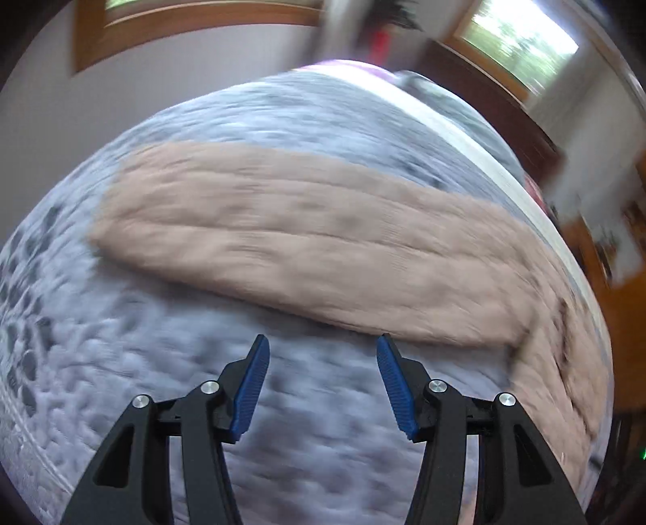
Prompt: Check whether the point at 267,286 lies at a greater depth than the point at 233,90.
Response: No

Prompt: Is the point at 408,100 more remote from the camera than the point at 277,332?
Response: Yes

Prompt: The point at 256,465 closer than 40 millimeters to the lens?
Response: No

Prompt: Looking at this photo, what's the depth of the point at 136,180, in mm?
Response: 127

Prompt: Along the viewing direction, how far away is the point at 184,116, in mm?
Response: 191

